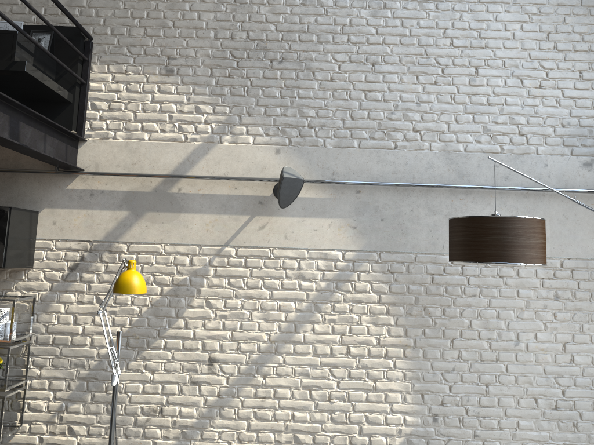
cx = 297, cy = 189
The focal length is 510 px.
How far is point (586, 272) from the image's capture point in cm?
384

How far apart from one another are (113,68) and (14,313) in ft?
6.38

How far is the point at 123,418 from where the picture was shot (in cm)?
370

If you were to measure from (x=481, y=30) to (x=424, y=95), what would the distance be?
27.8 inches

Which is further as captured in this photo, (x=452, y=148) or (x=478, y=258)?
(x=452, y=148)

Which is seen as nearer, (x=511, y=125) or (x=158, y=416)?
(x=158, y=416)

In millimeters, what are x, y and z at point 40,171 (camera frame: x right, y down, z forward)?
(-1942, -136, 3883)

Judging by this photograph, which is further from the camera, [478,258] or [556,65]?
[556,65]

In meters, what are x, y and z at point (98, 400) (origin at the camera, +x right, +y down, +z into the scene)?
(-1.43, 1.53, 3.72)

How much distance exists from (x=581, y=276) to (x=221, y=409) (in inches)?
112

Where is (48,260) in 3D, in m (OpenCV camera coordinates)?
(-1.86, 0.54, 3.85)

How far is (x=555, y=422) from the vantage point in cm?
371

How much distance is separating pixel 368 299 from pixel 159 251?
161 cm

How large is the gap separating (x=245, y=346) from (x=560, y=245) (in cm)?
247

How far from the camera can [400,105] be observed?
4.01 m

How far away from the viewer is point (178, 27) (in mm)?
4096

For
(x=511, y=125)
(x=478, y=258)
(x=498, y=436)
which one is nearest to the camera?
(x=478, y=258)

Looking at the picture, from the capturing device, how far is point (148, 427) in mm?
3693

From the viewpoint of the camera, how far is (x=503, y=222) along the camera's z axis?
2.90m

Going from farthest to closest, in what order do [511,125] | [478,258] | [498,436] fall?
[511,125] → [498,436] → [478,258]

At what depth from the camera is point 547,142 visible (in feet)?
13.0

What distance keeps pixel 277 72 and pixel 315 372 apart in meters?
2.30

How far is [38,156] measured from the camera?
3.37 metres
